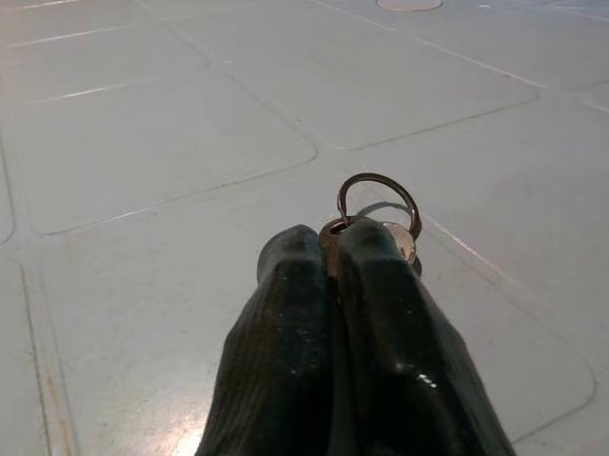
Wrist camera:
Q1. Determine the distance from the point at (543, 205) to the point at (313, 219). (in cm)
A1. 7.3

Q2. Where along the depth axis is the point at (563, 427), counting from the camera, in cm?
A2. 8.3

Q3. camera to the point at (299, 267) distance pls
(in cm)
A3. 7.7

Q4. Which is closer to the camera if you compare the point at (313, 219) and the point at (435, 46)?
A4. point at (313, 219)

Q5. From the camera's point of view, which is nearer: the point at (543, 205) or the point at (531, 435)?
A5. point at (531, 435)

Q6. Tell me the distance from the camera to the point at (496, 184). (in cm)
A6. 14.1

